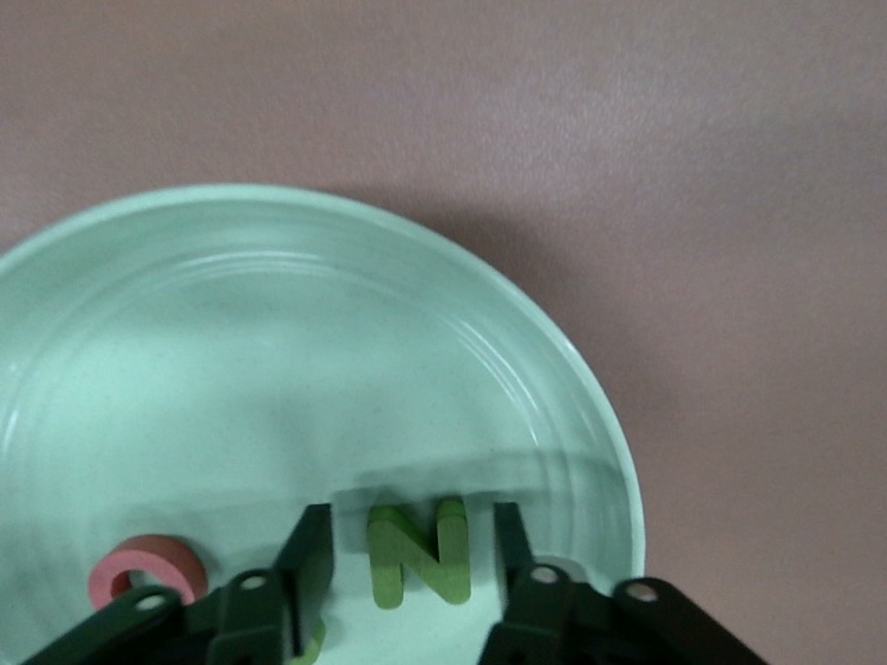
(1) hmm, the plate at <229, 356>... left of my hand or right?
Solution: left
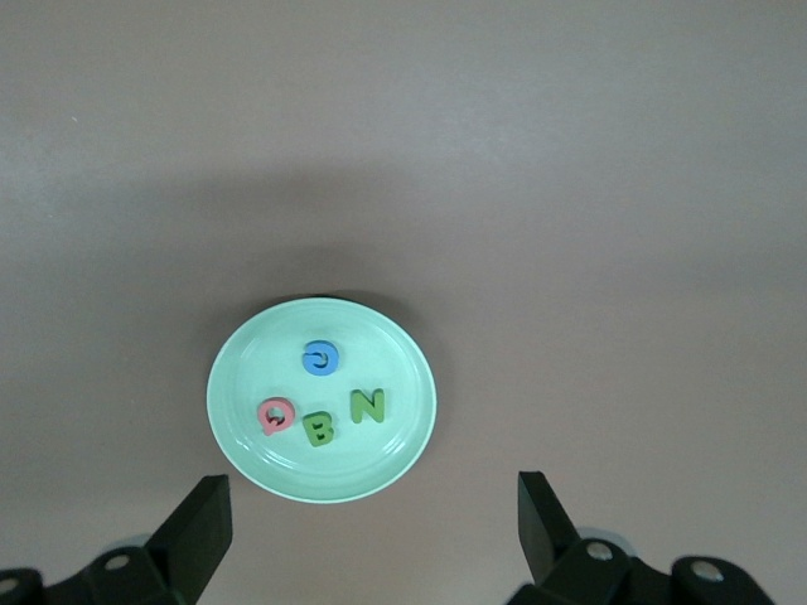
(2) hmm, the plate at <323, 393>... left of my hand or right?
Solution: left
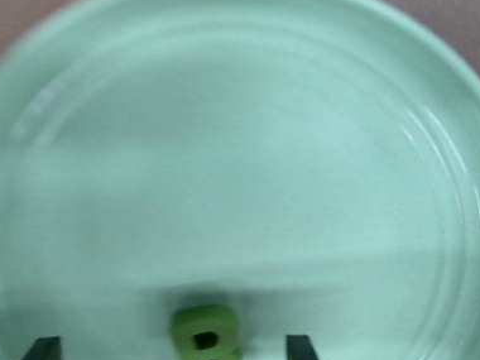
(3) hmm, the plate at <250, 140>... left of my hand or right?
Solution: right
